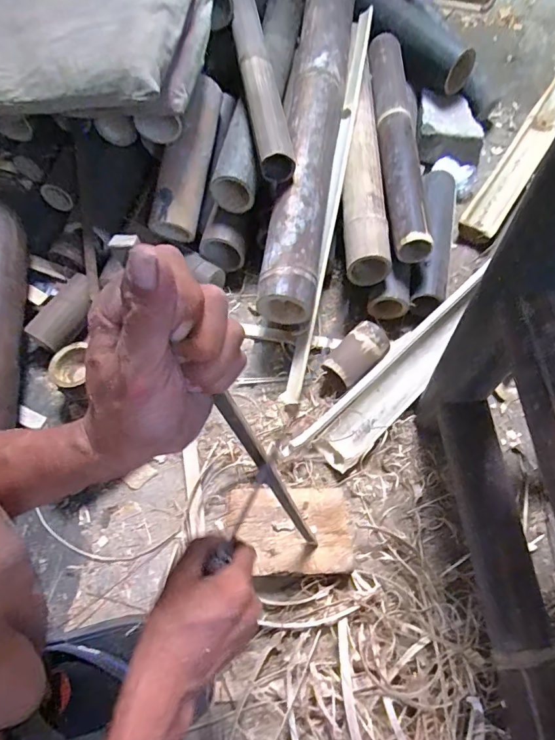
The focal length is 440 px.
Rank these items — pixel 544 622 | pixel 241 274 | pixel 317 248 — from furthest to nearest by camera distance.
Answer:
pixel 241 274, pixel 317 248, pixel 544 622

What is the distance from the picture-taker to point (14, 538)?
0.217m

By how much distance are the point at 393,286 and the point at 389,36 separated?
1.618 ft

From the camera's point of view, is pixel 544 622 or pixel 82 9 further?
pixel 82 9

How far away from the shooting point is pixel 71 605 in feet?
1.878

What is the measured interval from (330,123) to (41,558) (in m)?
0.773

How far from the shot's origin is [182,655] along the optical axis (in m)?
0.297

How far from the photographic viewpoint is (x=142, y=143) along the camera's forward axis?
82.8cm

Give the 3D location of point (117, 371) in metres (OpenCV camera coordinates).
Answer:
(-0.078, 0.003, 0.229)

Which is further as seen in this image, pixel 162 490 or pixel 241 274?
pixel 241 274

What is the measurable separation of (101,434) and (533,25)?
1336 mm

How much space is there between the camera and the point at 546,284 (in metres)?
0.327

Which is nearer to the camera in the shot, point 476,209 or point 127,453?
point 127,453

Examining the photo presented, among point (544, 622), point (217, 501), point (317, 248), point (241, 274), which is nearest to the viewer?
point (544, 622)

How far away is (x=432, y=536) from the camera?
58.3cm

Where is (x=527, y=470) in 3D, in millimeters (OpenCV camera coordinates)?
(369, 150, 609)

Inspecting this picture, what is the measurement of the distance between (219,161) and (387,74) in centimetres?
35.4

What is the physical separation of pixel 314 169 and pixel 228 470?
47.0 centimetres

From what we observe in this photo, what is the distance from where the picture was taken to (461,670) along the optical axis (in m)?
0.459

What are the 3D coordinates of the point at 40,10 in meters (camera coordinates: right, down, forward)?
(-0.293, -0.445, 0.643)

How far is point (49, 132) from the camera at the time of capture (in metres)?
0.795

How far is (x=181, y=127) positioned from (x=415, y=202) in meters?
0.362

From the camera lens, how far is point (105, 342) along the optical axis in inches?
9.45
